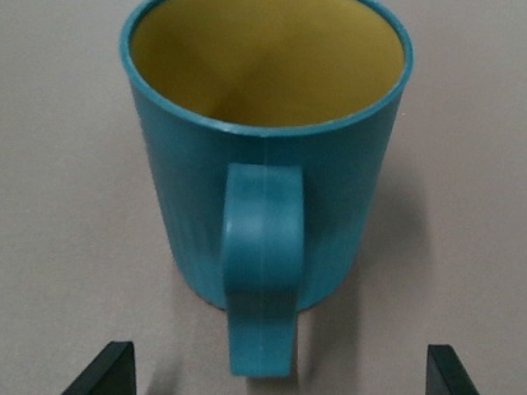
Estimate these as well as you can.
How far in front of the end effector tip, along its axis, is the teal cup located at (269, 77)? Along where the gripper points, the separation between its tips and the teal cup located at (269, 77) is 2.7 cm.
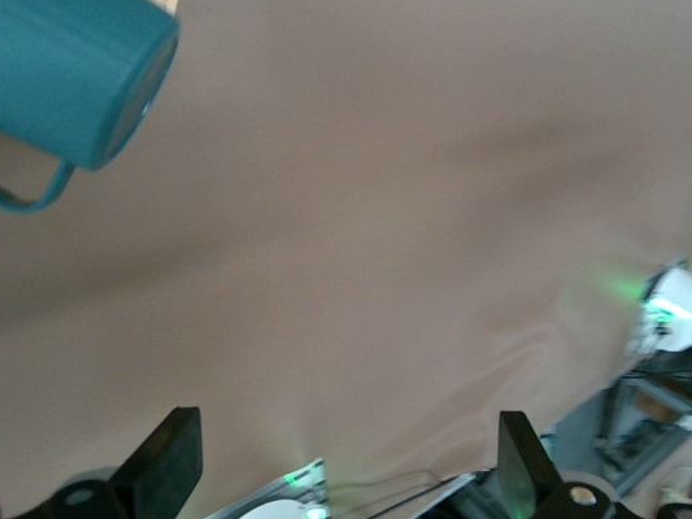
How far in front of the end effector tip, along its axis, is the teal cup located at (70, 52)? Along where the gripper points, the separation between its tips and the teal cup located at (70, 52) is 2.4 cm.
